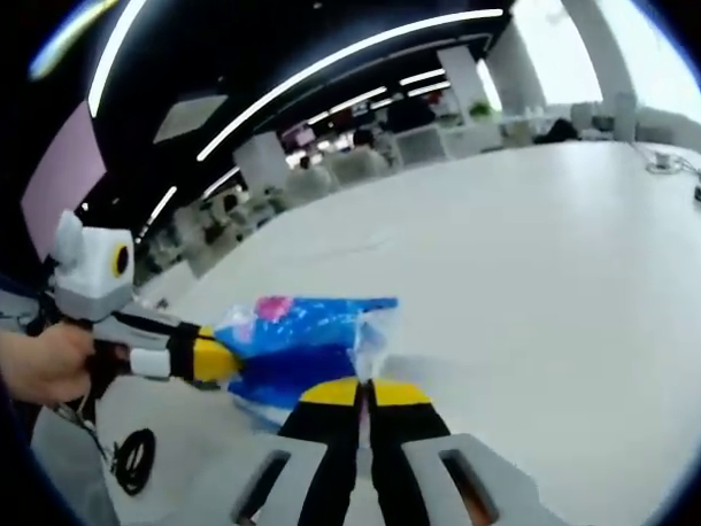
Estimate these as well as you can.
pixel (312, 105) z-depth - 4.42 m
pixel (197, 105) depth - 2.15 m
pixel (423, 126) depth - 1.72 m
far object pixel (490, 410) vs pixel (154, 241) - pixel (154, 241)
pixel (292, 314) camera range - 0.19 m
